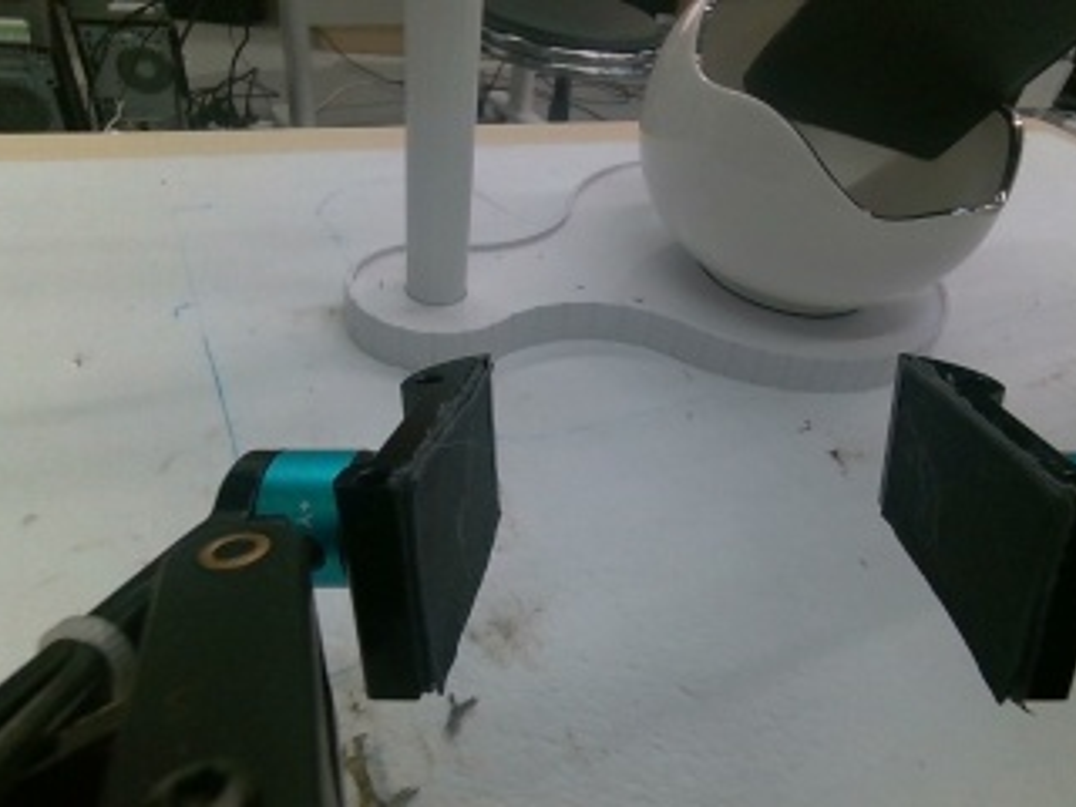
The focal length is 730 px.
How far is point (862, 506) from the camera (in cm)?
22.7
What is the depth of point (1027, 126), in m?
0.625
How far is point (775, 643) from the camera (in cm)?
18.3
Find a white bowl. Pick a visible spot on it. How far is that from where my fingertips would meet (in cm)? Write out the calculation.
Where the fingertips would meet: pixel (691, 451), depth ≈ 11.4 cm
White bowl: pixel (828, 223), depth ≈ 22.5 cm
Ahead = object depth - fingertip depth = 22.5 - 11.4 = 11.1 cm
Right of the fingertips ≈ 5.2 cm
Down from the fingertips ≈ -6.3 cm
Straight-line distance = sqrt(ahead^2 + right^2 + down^2) = sqrt(11.1^2 + 5.2^2 + (-6.3)^2) = 13.8 cm
